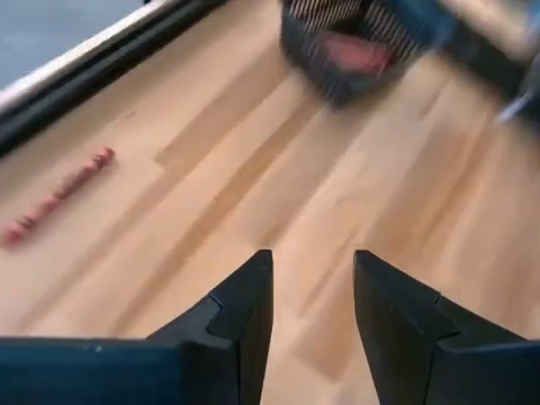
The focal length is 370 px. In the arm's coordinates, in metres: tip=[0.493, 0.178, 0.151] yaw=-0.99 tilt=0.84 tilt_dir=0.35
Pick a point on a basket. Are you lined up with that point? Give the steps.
Basket: at (405, 24)
Where the gripper would land if lowered straight down: (241, 335)
Offset right in the image ≈ 0.155 m
Offset up in the image ≈ 0.322 m
Image right, in the arm's axes = (cos(yaw), sin(yaw)) = (cos(-0.99), sin(-0.99)) = (0.549, -0.836)
Image up, in the arm's axes = (-sin(yaw), cos(yaw)) = (0.836, 0.549)
Move = offset right × image right + offset up × image up = 0.155 × (0.549, -0.836) + 0.322 × (0.836, 0.549) = (0.354, 0.047) m
Goal = tip + move = (0.493, 0.178) + (0.354, 0.047) = (0.847, 0.225) m
Distance to move = √(0.354² + 0.047²) = 0.357 m
Lined up (within 0.02 m)? 0.357 ≥ 0.02, so no
